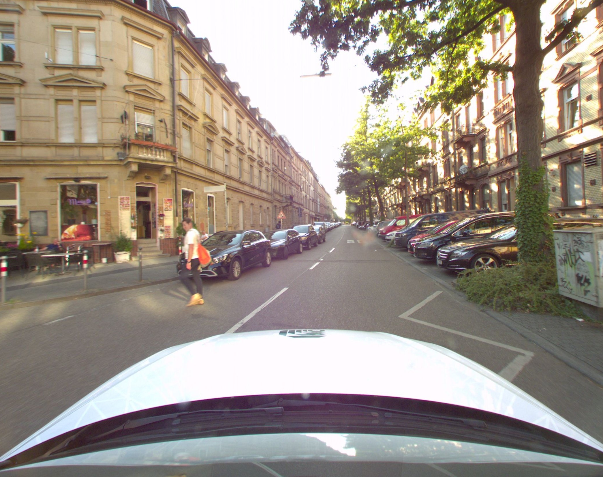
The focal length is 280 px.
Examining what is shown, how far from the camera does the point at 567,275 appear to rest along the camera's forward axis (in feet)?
14.2

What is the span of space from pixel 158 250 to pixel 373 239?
18386 mm

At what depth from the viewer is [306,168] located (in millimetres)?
65756

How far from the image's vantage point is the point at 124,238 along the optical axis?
12.9m

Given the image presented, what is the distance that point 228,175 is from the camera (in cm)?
2176

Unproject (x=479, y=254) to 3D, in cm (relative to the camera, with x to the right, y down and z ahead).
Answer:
(466, 40, 744)

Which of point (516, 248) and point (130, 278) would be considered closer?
point (516, 248)

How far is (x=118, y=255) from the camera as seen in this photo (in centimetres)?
1265

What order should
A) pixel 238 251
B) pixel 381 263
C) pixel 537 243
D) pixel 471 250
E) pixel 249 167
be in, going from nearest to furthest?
pixel 537 243 → pixel 471 250 → pixel 238 251 → pixel 381 263 → pixel 249 167

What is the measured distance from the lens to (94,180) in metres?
13.0

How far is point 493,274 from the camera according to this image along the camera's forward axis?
18.7ft

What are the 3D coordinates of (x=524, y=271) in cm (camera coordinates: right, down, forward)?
(433, 62, 553)

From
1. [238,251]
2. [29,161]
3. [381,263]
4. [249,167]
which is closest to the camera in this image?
[238,251]

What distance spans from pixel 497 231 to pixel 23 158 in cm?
1933

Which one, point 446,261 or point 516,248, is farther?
point 446,261

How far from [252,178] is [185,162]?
12182mm

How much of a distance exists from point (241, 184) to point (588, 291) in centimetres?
2349

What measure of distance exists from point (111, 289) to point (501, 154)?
77.4ft

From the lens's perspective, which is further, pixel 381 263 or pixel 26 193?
pixel 26 193

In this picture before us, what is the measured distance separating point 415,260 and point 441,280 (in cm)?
403

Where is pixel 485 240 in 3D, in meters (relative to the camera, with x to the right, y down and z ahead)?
(5.00, 0.04, 7.70)

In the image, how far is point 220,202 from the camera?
20683 millimetres

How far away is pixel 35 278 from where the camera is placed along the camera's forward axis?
957 centimetres
